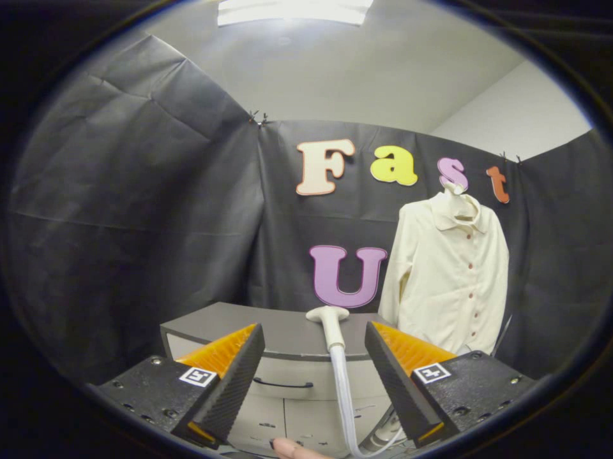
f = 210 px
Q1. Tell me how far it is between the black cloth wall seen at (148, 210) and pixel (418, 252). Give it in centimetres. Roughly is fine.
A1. 72 cm

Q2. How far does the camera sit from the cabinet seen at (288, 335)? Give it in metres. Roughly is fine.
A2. 0.39 m

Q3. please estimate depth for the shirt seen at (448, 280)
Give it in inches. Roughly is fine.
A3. 17 in

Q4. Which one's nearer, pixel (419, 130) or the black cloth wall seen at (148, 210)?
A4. the black cloth wall seen at (148, 210)

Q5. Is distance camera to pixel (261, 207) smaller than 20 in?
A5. no

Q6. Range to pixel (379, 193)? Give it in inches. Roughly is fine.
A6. 34 in

